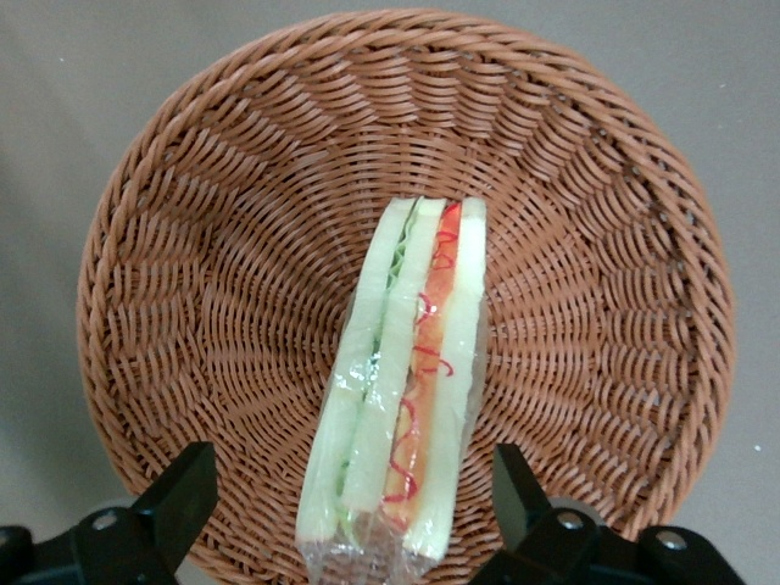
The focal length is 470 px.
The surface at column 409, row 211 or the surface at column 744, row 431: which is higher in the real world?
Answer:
The surface at column 409, row 211.
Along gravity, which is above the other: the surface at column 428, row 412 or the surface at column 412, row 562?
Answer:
The surface at column 412, row 562.
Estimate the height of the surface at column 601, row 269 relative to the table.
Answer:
1.5 centimetres.
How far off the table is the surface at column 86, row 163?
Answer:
0.0 centimetres.
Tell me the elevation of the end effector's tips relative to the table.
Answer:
10.7 centimetres.
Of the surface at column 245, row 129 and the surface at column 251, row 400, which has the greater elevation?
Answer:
The surface at column 245, row 129.
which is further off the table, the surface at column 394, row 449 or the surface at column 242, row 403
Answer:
The surface at column 394, row 449.
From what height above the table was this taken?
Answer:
25.7 centimetres.
